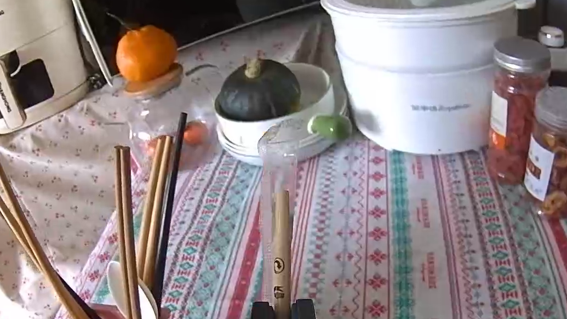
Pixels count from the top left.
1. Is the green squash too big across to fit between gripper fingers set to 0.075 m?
yes
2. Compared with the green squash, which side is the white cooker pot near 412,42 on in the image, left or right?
right
